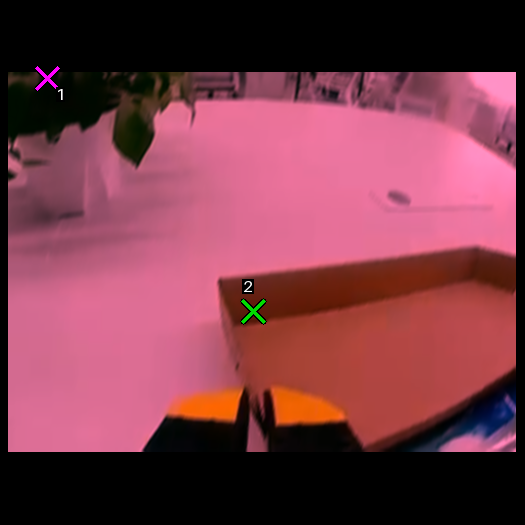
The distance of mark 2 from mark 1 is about 28.4 centimeters.
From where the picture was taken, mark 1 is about 20.1 centimeters away.
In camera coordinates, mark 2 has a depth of 24.9 centimeters.
